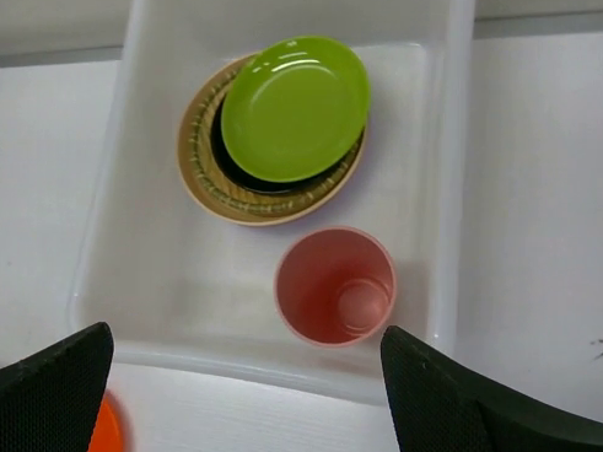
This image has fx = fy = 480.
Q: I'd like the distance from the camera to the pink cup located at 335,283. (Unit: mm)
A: approx. 441 millimeters
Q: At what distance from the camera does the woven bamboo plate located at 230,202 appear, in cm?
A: approx. 47.8 centimeters
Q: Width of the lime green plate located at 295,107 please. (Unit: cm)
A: approx. 15.1 centimeters
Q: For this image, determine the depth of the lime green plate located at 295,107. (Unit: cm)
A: approx. 47.5 centimeters
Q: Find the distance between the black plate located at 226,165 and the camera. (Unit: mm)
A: approx. 487 millimeters
